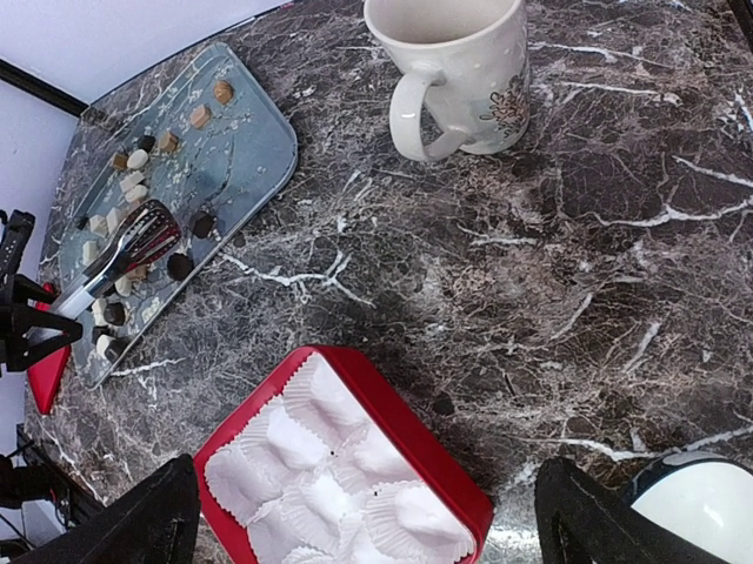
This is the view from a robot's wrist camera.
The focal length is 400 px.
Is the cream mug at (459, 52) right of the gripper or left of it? Right
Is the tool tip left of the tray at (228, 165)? No
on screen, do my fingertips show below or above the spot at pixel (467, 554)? Above
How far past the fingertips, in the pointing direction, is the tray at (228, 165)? 36.2cm
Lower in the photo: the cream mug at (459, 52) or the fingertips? The fingertips
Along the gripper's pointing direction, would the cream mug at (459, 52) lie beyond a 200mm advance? No
